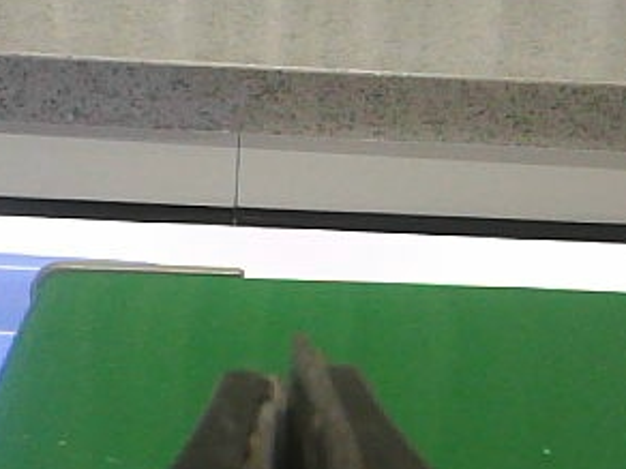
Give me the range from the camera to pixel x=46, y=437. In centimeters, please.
31.2 centimeters, roughly.

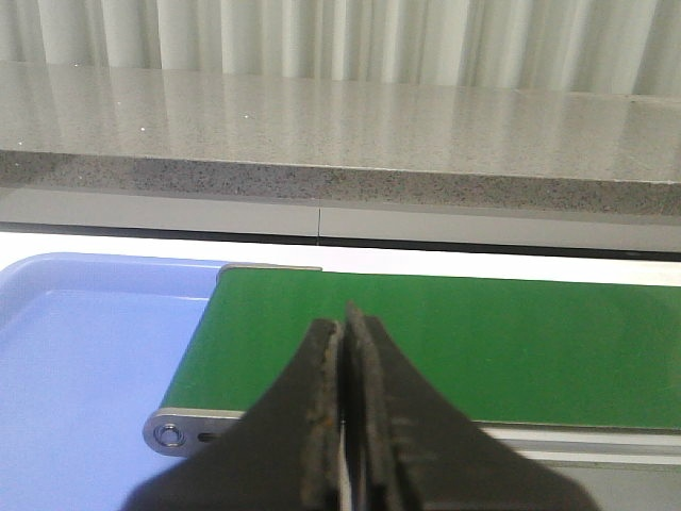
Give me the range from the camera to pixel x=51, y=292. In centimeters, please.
47.1 centimeters, roughly.

